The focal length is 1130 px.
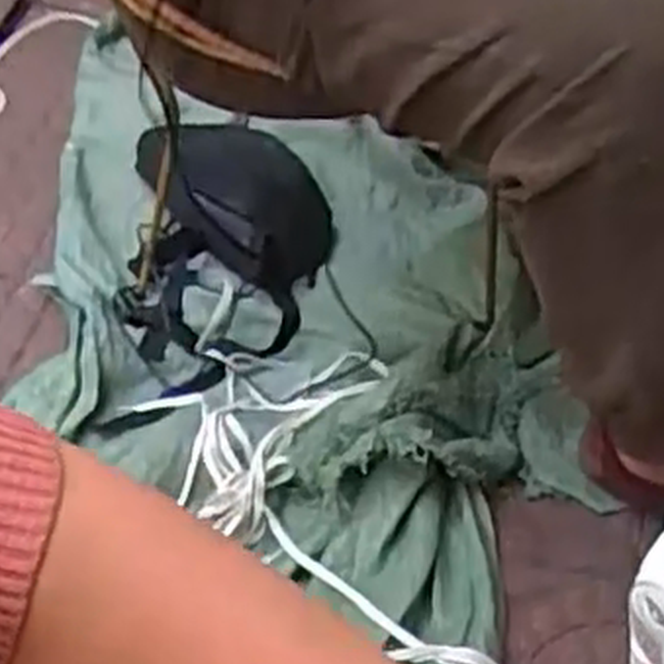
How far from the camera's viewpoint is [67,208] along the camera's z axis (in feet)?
3.950

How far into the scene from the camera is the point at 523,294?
1049 mm

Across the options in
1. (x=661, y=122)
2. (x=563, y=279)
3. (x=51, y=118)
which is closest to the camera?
(x=661, y=122)

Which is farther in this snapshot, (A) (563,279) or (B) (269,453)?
(B) (269,453)

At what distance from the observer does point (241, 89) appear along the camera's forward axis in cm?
88.1

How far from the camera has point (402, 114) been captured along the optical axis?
30.53 inches

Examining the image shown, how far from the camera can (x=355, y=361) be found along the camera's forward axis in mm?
1038

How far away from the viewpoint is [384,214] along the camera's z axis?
122.9 cm

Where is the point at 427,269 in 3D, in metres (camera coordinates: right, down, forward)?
(0.095, -0.060, 1.128)

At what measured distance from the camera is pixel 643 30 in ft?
1.914

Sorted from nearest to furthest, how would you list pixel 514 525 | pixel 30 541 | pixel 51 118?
pixel 30 541, pixel 514 525, pixel 51 118

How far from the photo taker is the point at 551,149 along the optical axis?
0.648 meters

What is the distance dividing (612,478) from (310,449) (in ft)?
0.830

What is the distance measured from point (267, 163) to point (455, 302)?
0.893ft

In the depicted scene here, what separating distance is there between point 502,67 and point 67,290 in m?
0.599

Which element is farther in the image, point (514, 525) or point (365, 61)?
point (514, 525)

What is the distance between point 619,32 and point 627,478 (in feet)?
1.302

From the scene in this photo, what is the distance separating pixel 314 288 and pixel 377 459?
0.270m

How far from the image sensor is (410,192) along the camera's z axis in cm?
123.7

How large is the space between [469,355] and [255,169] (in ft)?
1.117

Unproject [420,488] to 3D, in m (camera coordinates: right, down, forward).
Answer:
(0.074, 0.131, 0.935)

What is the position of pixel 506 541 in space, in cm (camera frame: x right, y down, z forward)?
(14.9, 17.9, 94.7)

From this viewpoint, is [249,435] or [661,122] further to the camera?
[249,435]
